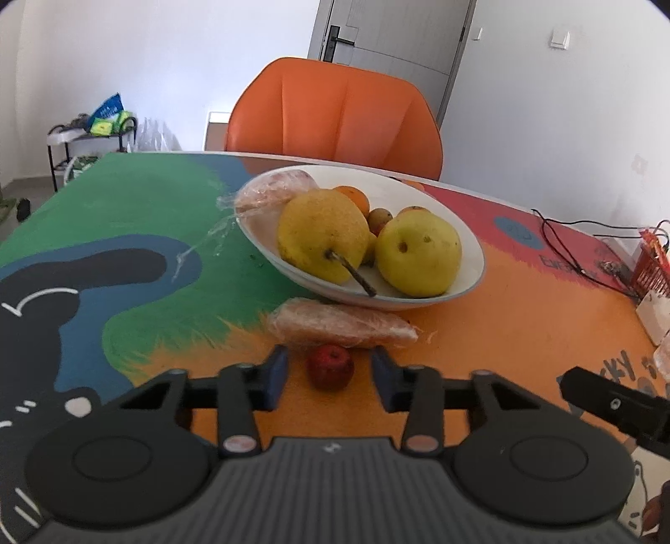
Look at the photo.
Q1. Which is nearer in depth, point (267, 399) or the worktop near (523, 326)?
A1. Point (267, 399).

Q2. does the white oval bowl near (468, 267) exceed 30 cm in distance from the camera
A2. No.

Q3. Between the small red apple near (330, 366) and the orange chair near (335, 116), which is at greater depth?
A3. The orange chair.

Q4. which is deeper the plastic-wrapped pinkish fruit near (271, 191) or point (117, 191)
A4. Point (117, 191).

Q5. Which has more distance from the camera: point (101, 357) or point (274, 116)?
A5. Point (274, 116).

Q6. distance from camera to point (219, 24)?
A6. 118.2 cm.

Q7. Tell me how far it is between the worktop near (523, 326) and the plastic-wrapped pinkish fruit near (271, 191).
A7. 23.4 cm.

